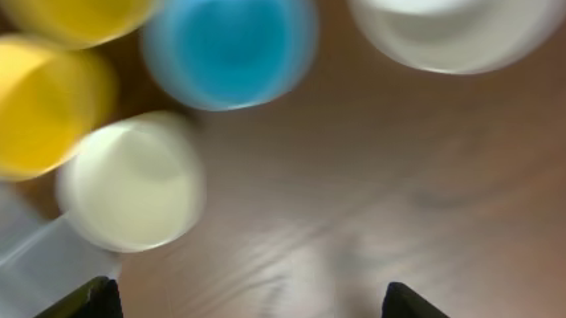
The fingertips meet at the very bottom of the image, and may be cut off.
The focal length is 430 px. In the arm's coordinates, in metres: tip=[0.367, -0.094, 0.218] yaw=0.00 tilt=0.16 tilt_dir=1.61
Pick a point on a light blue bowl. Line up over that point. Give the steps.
Light blue bowl: pixel (229, 35)
Where the gripper would land: (249, 122)
Offset right in the image ~ -0.011 m
Offset up in the image ~ 0.061 m
Image right, in the arm's axes = (cos(yaw), sin(yaw)) = (cos(0.00), sin(0.00)) = (1.000, 0.000)
Image up, in the arm's axes = (-sin(yaw), cos(yaw)) = (0.000, 1.000)
Move = offset right * image right + offset up * image up = -0.011 * (1.000, 0.000) + 0.061 * (0.000, 1.000) = (-0.011, 0.061) m
Goal = tip + move = (0.367, -0.094) + (-0.011, 0.061) = (0.356, -0.033) m
Distance to move = sqrt((-0.011)**2 + 0.061**2) = 0.062 m
Lined up to begin with (within 0.02 m)? 0.062 >= 0.02, so no
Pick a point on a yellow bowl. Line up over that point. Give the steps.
Yellow bowl: pixel (27, 94)
Where the gripper would land: (249, 122)
Offset right in the image ~ -0.129 m
Offset up in the image ~ 0.028 m
Image right, in the arm's axes = (cos(yaw), sin(yaw)) = (cos(0.00), sin(0.00)) = (1.000, 0.000)
Image up, in the arm's axes = (-sin(yaw), cos(yaw)) = (0.000, 1.000)
Move = offset right * image right + offset up * image up = -0.129 * (1.000, 0.000) + 0.028 * (0.000, 1.000) = (-0.129, 0.028) m
Goal = tip + move = (0.367, -0.094) + (-0.129, 0.028) = (0.238, -0.066) m
Distance to move = sqrt((-0.129)**2 + 0.028**2) = 0.132 m
Lined up to begin with (within 0.02 m)? 0.132 >= 0.02, so no
